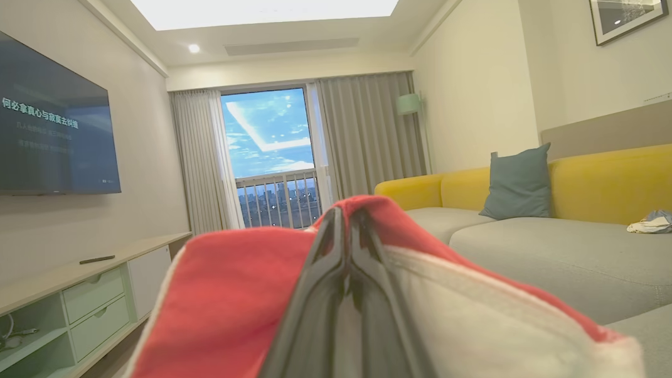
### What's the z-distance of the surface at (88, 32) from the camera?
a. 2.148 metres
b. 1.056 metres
a

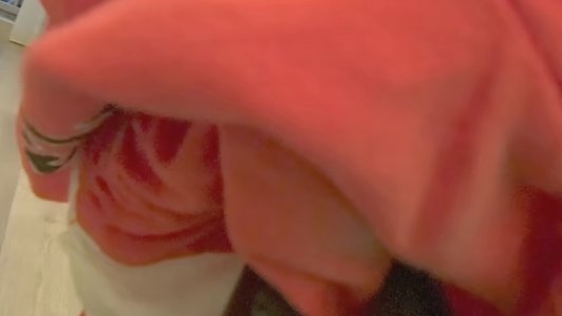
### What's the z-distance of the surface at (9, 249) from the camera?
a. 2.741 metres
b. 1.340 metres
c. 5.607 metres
b

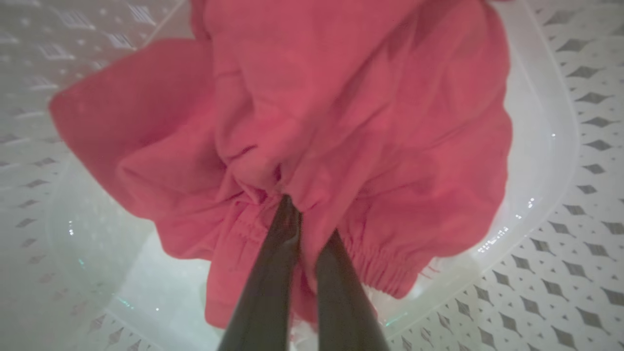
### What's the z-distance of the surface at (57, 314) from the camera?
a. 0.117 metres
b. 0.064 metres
a

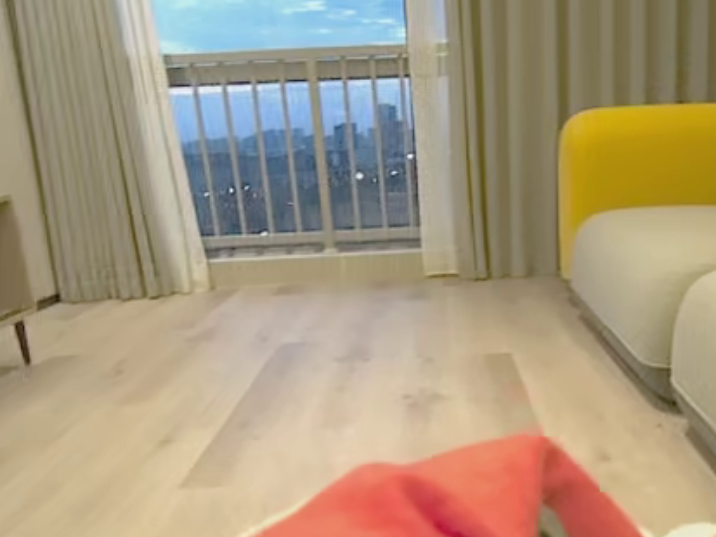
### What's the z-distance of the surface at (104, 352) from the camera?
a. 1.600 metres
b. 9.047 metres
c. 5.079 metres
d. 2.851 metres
d

